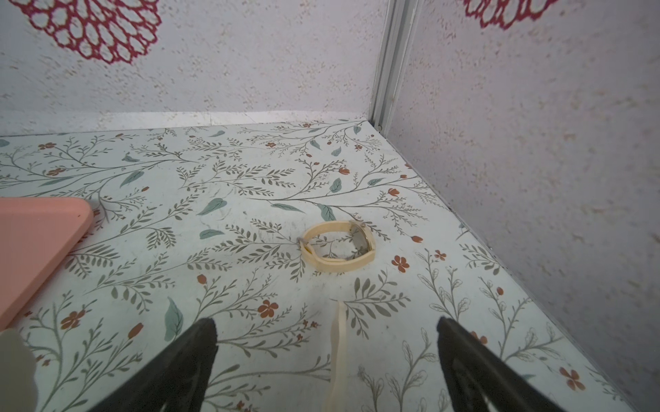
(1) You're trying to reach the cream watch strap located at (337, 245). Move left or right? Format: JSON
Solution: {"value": "right"}
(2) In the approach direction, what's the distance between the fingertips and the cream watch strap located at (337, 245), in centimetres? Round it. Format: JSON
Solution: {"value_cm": 13}
